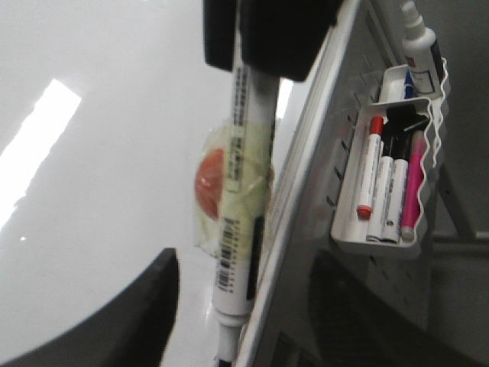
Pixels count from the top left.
how far till the fingertips are even with the red cap seen at (377,120)
Use a full sentence.
Along the tool axis, the red cap seen at (377,120) sits beyond the tool tip by 0.368 m.
L/R offset to the red cap seen at (377,120) from the tips? Use a full sentence.
The sideways correction needed to align the end effector with the red cap seen at (377,120) is 0.173 m to the right.
